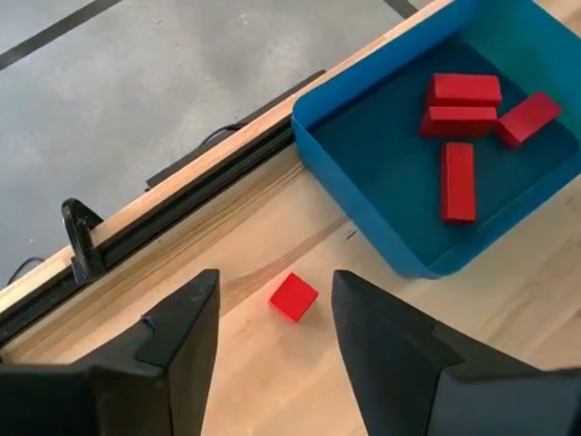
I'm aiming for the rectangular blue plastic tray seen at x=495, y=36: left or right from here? Right!
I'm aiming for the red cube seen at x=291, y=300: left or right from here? Right!
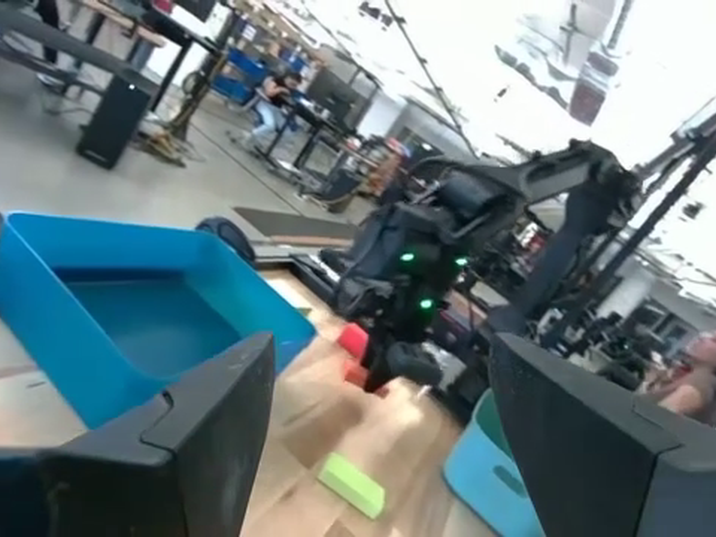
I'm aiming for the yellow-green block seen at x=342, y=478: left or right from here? Left!
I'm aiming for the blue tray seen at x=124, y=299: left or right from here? Left!
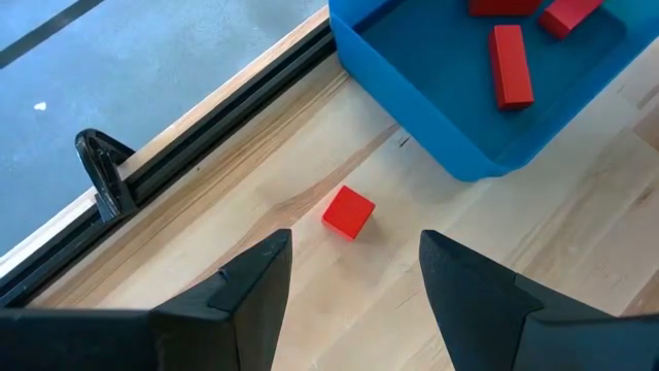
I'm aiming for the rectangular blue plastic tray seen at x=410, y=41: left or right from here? Right!
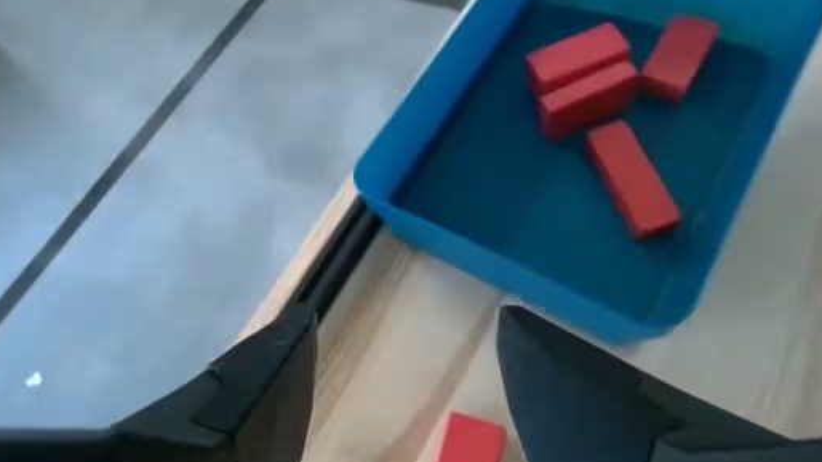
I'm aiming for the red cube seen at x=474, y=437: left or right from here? Right!
